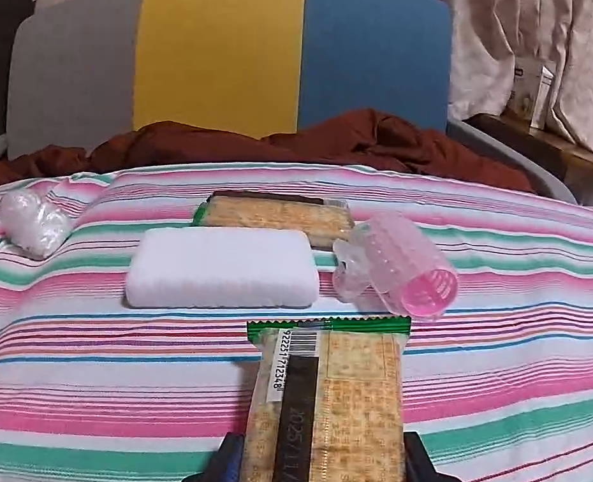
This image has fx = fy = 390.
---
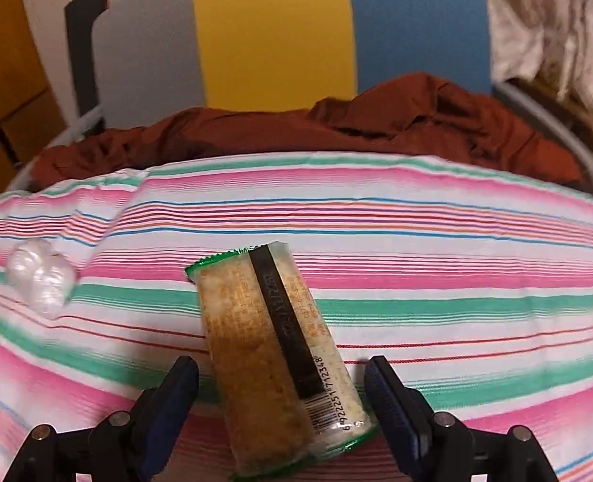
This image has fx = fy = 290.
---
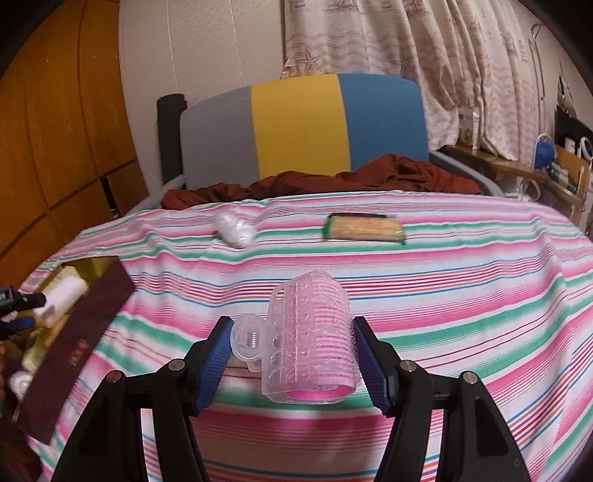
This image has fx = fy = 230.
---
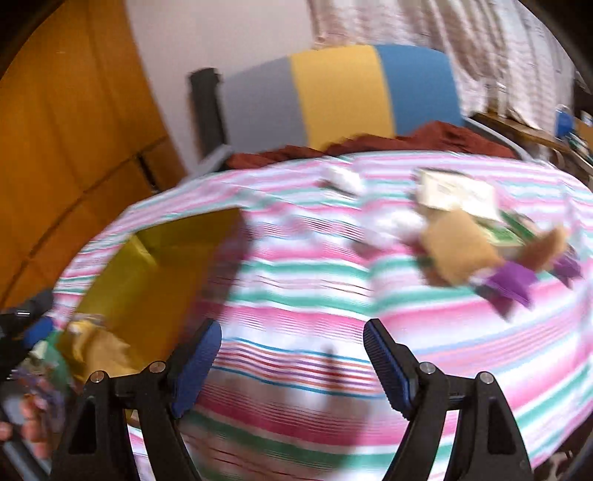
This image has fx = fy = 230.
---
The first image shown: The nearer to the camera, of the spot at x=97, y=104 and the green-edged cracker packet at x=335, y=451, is the green-edged cracker packet at x=335, y=451.
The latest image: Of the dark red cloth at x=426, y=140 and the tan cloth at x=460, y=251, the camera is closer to the tan cloth.
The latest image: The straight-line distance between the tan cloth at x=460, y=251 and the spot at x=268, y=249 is 21.5 cm.
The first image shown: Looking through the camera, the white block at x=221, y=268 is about 19.4 cm away.
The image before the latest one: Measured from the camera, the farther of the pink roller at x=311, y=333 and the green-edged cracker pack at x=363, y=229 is the green-edged cracker pack.
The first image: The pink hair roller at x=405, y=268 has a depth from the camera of 19.1 cm.
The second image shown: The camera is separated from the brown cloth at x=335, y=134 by 26.2 cm.
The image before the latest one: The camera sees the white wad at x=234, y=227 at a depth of 30.5 cm.
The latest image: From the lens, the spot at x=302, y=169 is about 43.9 cm away.
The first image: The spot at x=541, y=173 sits 61.5 cm from the camera.
